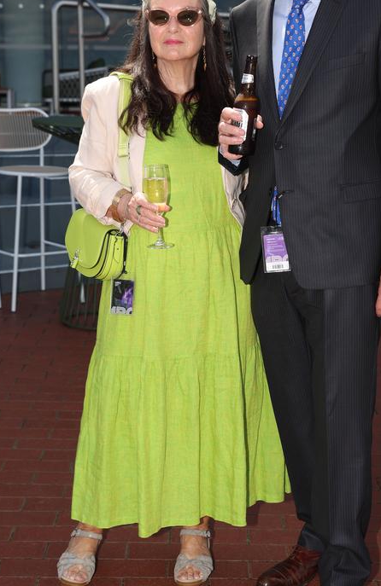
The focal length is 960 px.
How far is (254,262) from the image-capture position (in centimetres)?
316

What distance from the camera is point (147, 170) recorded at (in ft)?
10.1

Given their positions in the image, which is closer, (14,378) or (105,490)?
(105,490)

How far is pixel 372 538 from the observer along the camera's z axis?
12.6ft

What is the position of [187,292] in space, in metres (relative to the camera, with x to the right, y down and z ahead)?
(-0.01, 0.00, 3.31)

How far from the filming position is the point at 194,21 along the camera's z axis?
3197 millimetres

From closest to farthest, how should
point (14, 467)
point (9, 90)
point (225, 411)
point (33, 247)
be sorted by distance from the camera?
point (225, 411), point (14, 467), point (33, 247), point (9, 90)

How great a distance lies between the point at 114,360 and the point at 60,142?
26.1ft

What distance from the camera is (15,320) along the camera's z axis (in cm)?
769

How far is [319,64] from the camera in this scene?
2882mm

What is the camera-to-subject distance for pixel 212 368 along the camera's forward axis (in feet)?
11.1

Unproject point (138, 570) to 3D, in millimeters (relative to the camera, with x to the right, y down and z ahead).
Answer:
(-189, 1021, 3591)

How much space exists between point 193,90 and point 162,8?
0.31 meters

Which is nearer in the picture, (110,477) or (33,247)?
(110,477)

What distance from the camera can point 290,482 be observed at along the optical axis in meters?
3.44

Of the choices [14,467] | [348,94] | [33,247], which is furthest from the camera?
[33,247]

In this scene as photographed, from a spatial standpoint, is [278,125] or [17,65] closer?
[278,125]

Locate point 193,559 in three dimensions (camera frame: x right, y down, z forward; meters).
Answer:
(0.01, 0.96, 3.50)

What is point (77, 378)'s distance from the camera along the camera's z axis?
6170 millimetres

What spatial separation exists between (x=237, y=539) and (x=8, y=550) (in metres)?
0.89

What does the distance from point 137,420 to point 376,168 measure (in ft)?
3.90

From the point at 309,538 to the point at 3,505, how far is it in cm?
145

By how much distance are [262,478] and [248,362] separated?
17.9 inches
